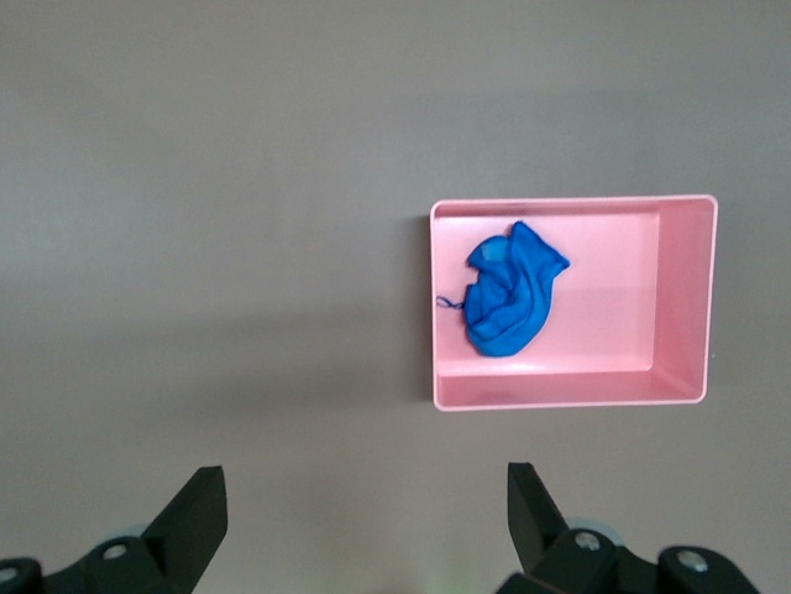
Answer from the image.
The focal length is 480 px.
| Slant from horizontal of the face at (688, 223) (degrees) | 85 |
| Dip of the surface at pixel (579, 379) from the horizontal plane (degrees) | 81 |
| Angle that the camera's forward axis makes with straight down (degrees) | 8 |
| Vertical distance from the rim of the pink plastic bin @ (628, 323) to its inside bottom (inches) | 3.7 |
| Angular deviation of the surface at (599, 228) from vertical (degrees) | 89 |
